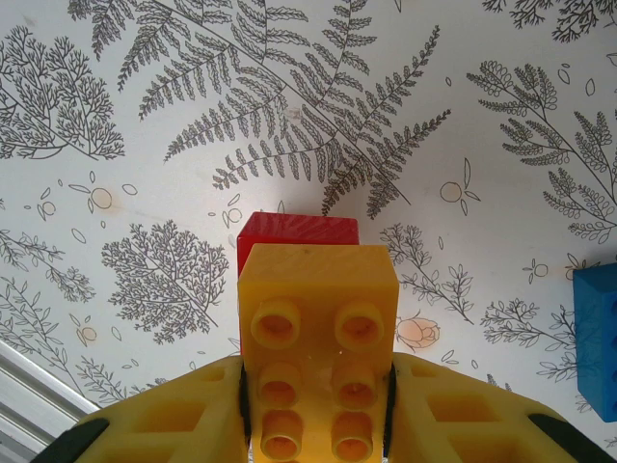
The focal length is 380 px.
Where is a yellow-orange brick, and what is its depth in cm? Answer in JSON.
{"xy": [318, 304], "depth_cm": 7.7}
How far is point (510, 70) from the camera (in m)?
0.131
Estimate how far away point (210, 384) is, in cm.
7.5
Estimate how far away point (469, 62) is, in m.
0.131
